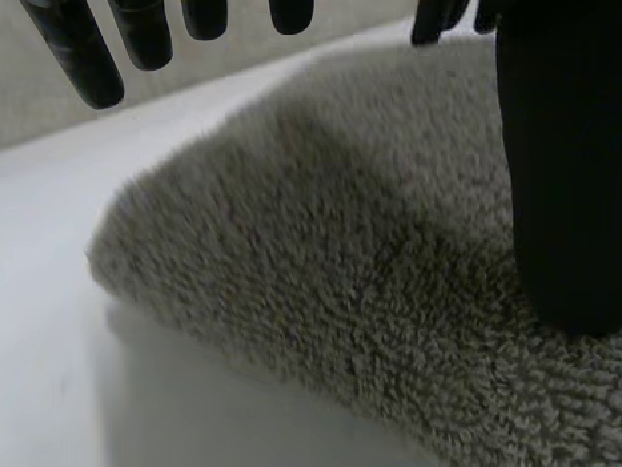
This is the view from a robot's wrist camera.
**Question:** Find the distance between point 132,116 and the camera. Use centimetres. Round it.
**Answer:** approx. 62 centimetres

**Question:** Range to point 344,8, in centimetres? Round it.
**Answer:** approx. 75 centimetres

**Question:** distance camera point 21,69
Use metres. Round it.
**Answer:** approx. 0.60 metres

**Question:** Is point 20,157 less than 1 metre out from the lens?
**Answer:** yes

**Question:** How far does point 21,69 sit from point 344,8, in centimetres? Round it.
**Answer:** approx. 43 centimetres

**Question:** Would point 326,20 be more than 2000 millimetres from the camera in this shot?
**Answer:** no

